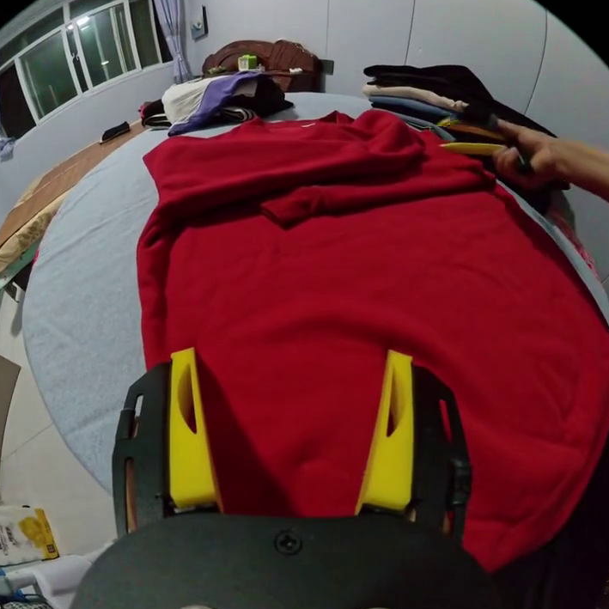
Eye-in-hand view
[request] Estimate depth: the point at (126, 297). Answer in millimeters. A rough figure will do. Format: JSON
[reply] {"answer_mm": 186}
[request] What's the z-distance of the point at (320, 262) from the camera, in millimeters? A rough figure will do. Format: JSON
[reply] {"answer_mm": 205}
[request] Guess how far the point at (321, 453) is from the lens. Answer in millimeters. A rough figure will do. Format: JSON
[reply] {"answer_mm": 119}
[request] How far off is the point at (444, 192) from whoever took this picture, in millimeters? A rough figure will do. Format: JSON
[reply] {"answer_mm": 309}
[request] How distant is the point at (321, 453) from the point at (320, 262), in millimeters? A rough figure will do. Format: JSON
[reply] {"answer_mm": 147}
[request] What distance is the point at (146, 318) from the camera at, in millimeters? A rough figure will do. Format: JSON
[reply] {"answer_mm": 162}
